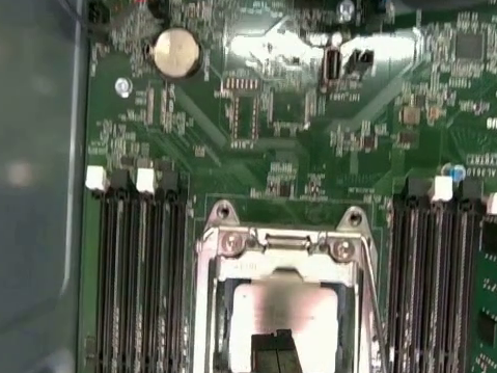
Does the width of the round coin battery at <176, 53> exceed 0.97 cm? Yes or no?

Yes

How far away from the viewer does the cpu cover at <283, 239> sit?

17.0 cm

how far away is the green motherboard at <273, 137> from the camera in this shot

17.6 cm

